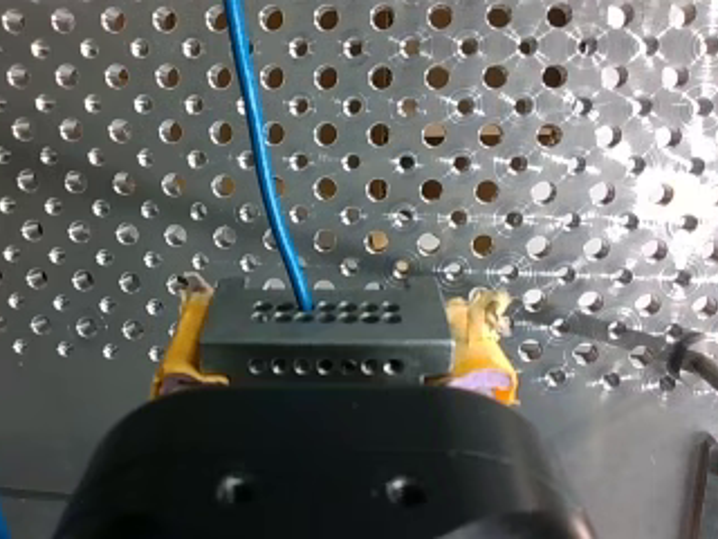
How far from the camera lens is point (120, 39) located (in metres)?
0.255

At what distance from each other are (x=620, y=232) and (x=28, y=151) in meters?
0.231

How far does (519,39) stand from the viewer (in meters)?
0.242

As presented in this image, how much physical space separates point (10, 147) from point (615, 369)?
0.258 m

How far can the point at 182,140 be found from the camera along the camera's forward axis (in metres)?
0.260

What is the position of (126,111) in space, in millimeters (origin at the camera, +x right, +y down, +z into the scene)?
(-90, -61, 260)

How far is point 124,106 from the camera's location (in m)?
0.259

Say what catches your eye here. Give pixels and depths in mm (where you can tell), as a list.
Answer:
- dark connector [321,349]
- blue cable [263,169]
- perforated table [19,169]: 268 mm

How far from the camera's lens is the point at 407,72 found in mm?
247

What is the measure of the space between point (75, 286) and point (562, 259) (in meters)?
0.195

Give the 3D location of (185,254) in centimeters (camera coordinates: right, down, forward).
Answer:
(-7.0, -0.6, 26.9)

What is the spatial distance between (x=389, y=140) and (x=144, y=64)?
0.097 metres

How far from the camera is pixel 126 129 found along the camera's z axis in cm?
26.5

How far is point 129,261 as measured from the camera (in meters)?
0.272

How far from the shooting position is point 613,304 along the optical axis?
0.864 ft
